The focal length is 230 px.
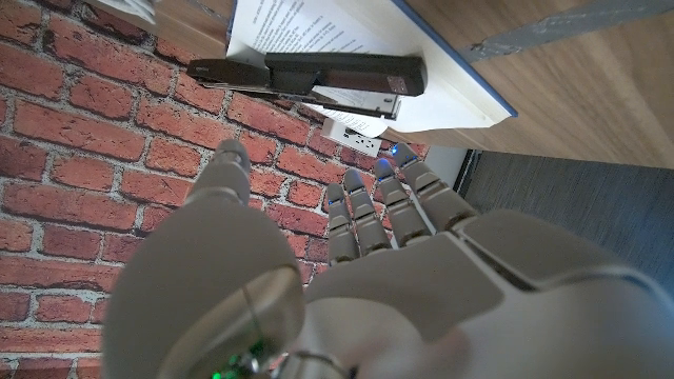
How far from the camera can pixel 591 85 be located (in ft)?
0.480

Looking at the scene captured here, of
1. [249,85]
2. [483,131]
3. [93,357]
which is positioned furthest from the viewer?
[93,357]

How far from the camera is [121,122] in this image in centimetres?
45.3

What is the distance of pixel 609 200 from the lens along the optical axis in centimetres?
103.5

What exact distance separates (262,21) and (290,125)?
0.390m

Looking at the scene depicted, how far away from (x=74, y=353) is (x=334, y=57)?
30.15 inches

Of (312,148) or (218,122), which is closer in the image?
(218,122)

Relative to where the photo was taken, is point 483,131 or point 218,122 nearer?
point 483,131

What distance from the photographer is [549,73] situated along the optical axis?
14.9cm

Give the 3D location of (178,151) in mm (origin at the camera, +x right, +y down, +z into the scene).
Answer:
(-323, -86, 496)

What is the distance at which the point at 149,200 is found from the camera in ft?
1.623

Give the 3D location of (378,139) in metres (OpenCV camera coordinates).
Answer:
(0.111, -0.122, 0.558)

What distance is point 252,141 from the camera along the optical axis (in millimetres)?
545

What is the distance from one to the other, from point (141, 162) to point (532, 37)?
60.7cm

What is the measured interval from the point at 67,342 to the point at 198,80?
60.9 centimetres

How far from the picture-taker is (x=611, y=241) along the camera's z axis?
1.003 metres

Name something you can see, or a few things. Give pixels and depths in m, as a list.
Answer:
- open book [348, 42]: 0.175 m

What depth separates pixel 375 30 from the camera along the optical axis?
0.515ft
